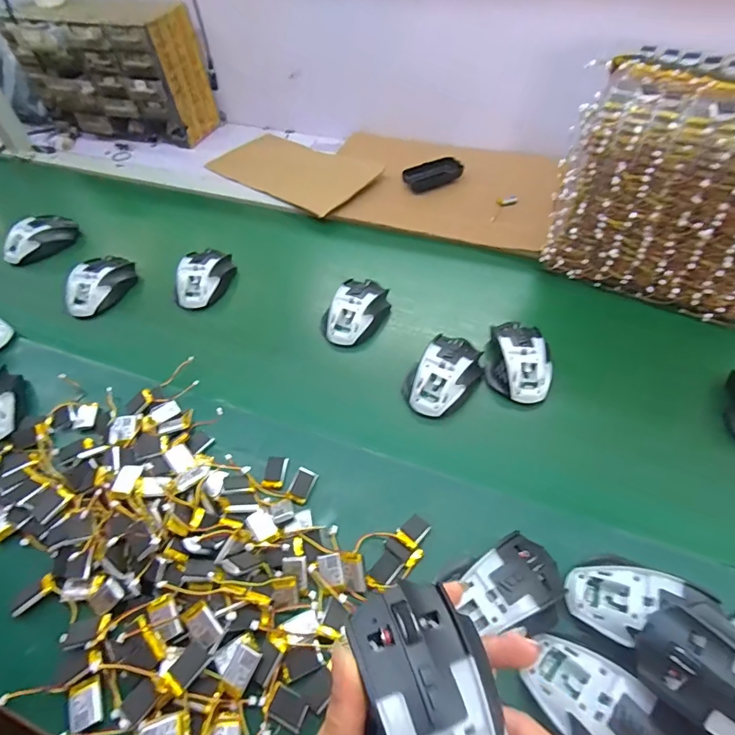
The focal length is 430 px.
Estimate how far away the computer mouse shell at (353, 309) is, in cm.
58.0
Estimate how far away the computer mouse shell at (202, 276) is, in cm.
63.3
